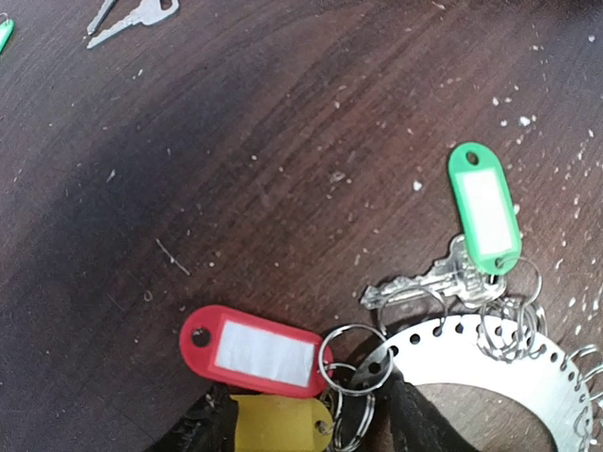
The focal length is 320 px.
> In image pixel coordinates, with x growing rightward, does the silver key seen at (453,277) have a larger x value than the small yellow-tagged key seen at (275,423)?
yes
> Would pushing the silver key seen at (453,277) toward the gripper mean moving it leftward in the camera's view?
yes
